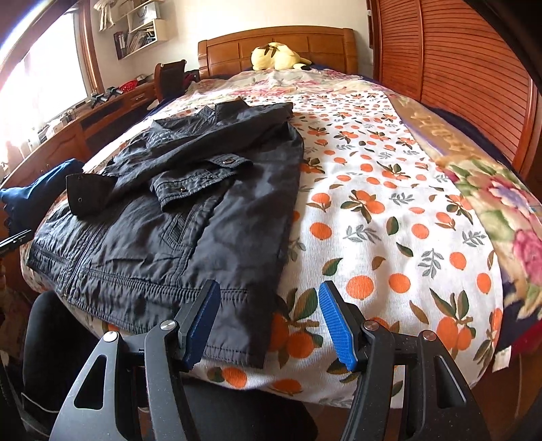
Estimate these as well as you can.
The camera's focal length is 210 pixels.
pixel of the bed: 390,237
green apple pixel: green apple not visible
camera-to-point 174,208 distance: 23 cm
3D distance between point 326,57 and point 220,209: 190 cm
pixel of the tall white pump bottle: no tall white pump bottle visible
